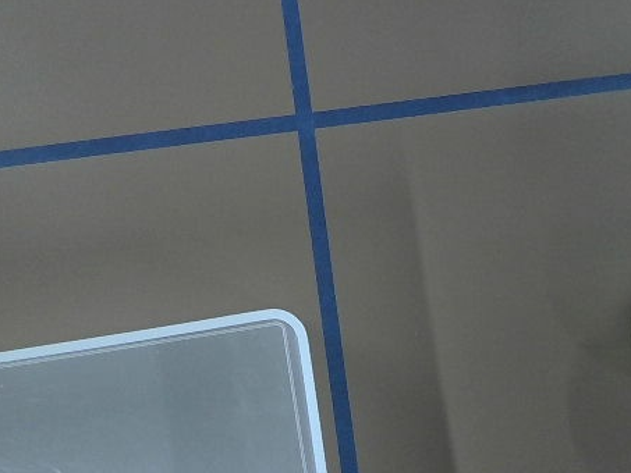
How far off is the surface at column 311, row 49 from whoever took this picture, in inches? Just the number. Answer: 15.0
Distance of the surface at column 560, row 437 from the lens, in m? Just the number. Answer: 0.377
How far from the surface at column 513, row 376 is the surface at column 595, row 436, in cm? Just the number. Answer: 5.9
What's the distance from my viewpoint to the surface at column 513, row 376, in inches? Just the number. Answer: 14.9
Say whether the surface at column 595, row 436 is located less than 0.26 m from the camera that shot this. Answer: nope
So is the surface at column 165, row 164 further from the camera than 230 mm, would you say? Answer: yep
